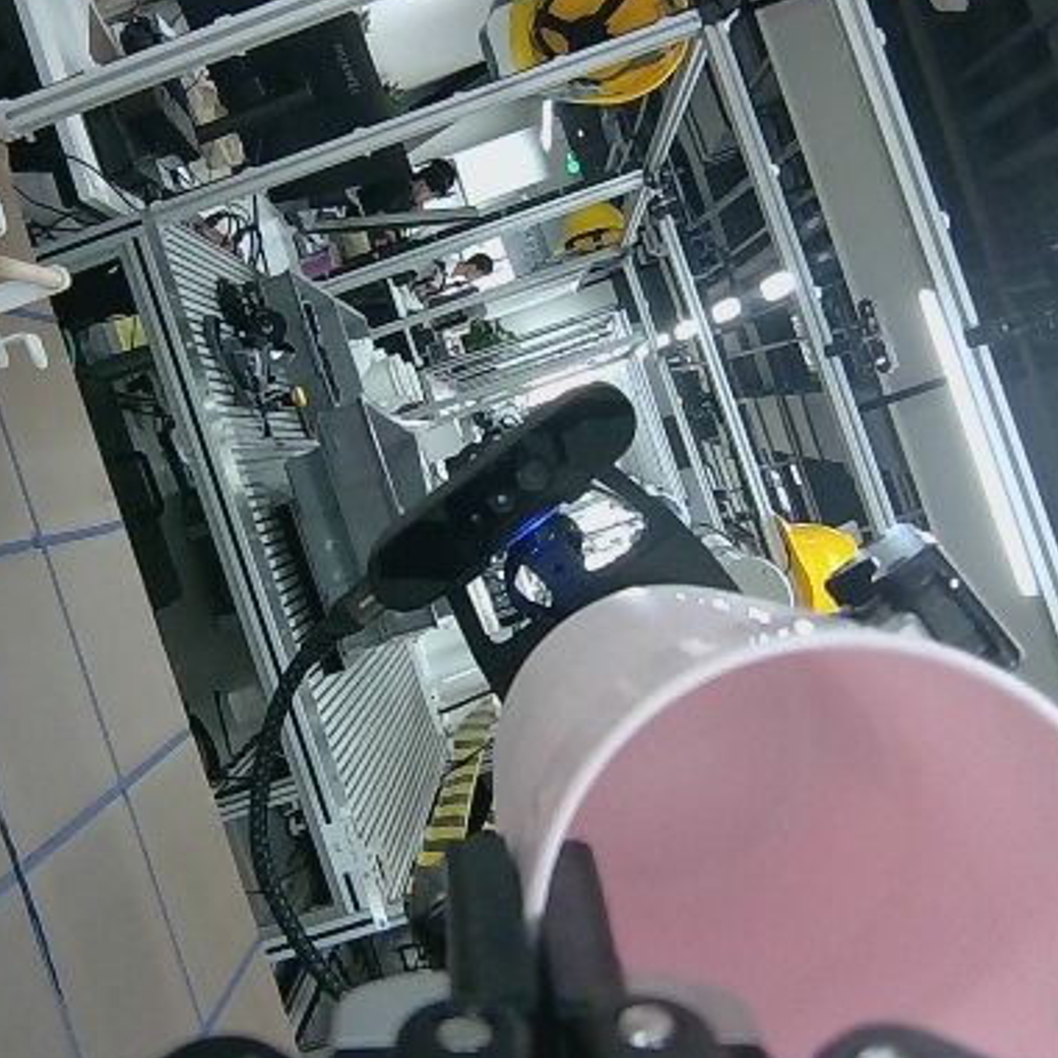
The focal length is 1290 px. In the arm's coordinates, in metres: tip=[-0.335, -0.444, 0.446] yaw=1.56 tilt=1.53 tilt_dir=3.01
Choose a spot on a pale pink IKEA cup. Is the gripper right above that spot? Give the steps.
Pale pink IKEA cup: pixel (845, 828)
Going straight down, the gripper lands at: (517, 919)
Gap right in the picture ≈ 0.029 m
Gap up in the picture ≈ 0.041 m
Picture right, in the arm's axes = (cos(yaw), sin(yaw)) = (cos(1.56), sin(1.56)) = (0.011, 1.000)
Picture up, in the arm's axes = (-sin(yaw), cos(yaw)) = (-1.000, 0.011)
Move = gap right * picture right + gap up * picture up = 0.029 * (0.011, 1.000) + 0.041 * (-1.000, 0.011) = (-0.041, 0.029) m
New position = tip + move = (-0.335, -0.444) + (-0.041, 0.029) = (-0.376, -0.415) m
Distance to move = sqrt((-0.041)^2 + 0.029^2) = 0.050 m
Lined up (within 0.02 m)? 0.050 >= 0.02, so no
